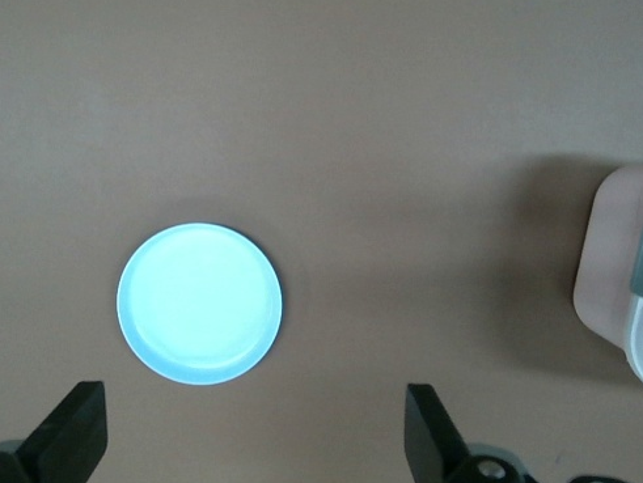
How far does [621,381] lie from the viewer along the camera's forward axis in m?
0.634

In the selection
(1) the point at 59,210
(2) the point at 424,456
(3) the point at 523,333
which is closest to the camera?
(2) the point at 424,456

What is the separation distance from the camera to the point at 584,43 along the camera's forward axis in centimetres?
57.6

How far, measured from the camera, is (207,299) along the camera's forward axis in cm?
58.4

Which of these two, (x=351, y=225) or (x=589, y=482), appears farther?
(x=351, y=225)

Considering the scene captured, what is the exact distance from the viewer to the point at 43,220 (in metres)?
0.560

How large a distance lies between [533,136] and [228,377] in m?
0.443

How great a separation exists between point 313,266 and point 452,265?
0.161 meters

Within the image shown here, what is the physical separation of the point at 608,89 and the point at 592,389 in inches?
13.84

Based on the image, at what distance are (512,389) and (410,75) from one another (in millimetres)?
388

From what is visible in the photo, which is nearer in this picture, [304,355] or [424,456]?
[424,456]

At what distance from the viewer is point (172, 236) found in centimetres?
56.7

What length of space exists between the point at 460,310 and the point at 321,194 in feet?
0.697

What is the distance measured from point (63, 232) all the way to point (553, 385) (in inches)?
23.77

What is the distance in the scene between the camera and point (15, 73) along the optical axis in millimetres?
536

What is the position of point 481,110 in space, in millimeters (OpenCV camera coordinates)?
(179, -148, 579)

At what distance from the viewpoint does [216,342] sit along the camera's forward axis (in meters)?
0.592

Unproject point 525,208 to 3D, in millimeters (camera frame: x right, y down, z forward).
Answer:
(234, -38, 597)

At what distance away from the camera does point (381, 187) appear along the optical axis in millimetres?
583

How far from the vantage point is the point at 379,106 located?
0.570 m

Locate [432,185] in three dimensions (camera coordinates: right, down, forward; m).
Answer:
(0.126, -0.065, 0.586)

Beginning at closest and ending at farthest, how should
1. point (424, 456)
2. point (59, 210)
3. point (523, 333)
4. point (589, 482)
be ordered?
point (589, 482), point (424, 456), point (59, 210), point (523, 333)
